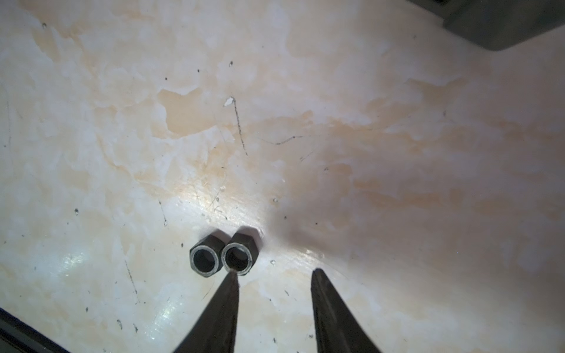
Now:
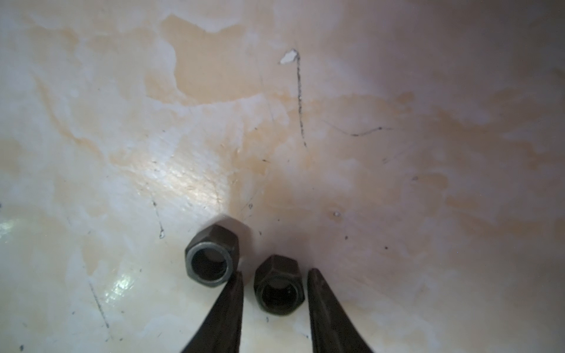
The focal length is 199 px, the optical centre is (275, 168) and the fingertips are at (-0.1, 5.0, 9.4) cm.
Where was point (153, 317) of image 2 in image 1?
[163, 285]
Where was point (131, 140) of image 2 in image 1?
[145, 163]
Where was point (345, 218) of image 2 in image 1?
[282, 203]
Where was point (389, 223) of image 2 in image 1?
[314, 204]
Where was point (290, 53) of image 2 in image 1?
[229, 99]
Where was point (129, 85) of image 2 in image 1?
[142, 131]
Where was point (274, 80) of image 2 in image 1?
[222, 116]
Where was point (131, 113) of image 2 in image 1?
[144, 147]
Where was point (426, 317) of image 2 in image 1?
[362, 281]
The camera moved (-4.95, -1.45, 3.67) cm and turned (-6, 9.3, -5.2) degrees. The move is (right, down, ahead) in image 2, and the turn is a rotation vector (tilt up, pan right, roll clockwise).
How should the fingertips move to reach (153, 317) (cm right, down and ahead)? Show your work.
Same point in image 1: (163, 285)
Lens distortion: small
Without the rotation = (163, 285) rotated by (6, -9.3, 5.2) degrees = (113, 258)
Parallax in y = 258 - 317 = -59 px
Pixels from centre = 258 - 168 = 90 px
Depth = (focal length · move down - pixels from centre · move ahead) / parallax = (199 · (-1.45) - 90 · 3.67) / (-59) = (-288.55 - 330.3) / (-59) = -618.85 / (-59) = 10.5 cm
Right of the camera ≈ -6.5 cm
Down from the camera ≈ 7.4 cm
From the fingertips = (right, down, depth) - fingertips = (-6.5, 7.4, 10.5) - (-0.1, 5.0, 9.4) = (-6.4, 2.4, 1.1) cm
Is that point where the fingertips would close? no
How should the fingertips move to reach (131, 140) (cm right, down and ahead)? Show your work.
Same point in image 1: (145, 163)
Lens distortion: small
Without the rotation = (145, 163) rotated by (6, -9.3, 5.2) degrees = (93, 125)
Parallax in x = 93 - 131 = -38 px
Pixels from centre = 93 - 275 = -182 px
Depth = (focal length · move right - pixels from centre · move ahead) / parallax = (199 · (-4.95) - (-182) · 3.67) / (-38) = (-985.05 - (-667.94)) / (-38) = -317.11 / (-38) = 8.3 cm
Right of the camera = (x - centre x) · depth / focal length = (131 - 275) · 8.3 / 199 = -6.0 cm
Down from the camera = (y - centre y) · depth / focal length = (140 - 168) · 8.3 / 199 = -1.2 cm
From the fingertips = (right, down, depth) - fingertips = (-6.0, -1.2, 8.3) - (-0.1, 5.0, 9.4) = (-5.9, -6.2, -1.1) cm
Is that point where the fingertips would close? no
